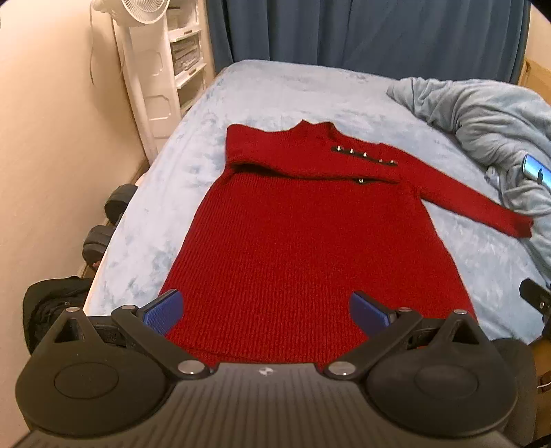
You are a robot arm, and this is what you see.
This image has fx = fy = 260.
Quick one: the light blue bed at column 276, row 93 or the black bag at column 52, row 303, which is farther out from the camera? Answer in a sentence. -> Of the black bag at column 52, row 303 and the light blue bed at column 276, row 93, the more distant from the viewpoint is the light blue bed.
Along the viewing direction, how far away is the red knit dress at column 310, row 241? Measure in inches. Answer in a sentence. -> The estimated depth of the red knit dress at column 310, row 241 from the camera is 16.7 inches.
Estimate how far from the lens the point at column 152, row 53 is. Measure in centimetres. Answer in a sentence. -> The point at column 152, row 53 has a depth from the camera of 80.7 centimetres.
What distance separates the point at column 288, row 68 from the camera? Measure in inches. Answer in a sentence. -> The estimated depth of the point at column 288, row 68 from the camera is 44.9 inches.
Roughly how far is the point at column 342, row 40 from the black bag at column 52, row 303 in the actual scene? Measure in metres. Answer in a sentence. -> The estimated distance from the black bag at column 52, row 303 to the point at column 342, row 40 is 1.678 metres.
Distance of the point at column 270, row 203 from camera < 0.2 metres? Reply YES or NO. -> NO.
